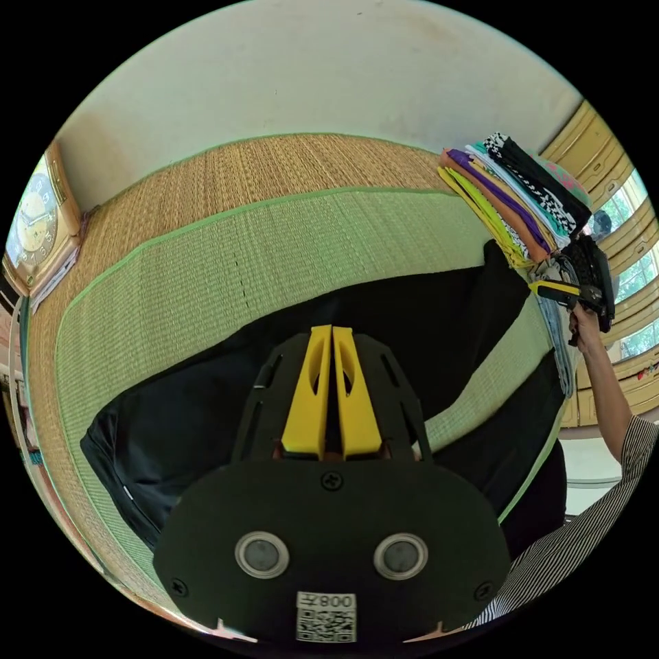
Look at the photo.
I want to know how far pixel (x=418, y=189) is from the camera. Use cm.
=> 43.2 cm.
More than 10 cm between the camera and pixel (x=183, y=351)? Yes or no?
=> Yes.
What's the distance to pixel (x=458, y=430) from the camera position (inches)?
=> 11.0 in.
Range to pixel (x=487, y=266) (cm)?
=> 38.1 cm.
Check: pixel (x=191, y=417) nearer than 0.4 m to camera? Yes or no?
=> Yes.
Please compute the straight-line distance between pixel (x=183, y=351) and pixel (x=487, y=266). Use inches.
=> 26.2 in.
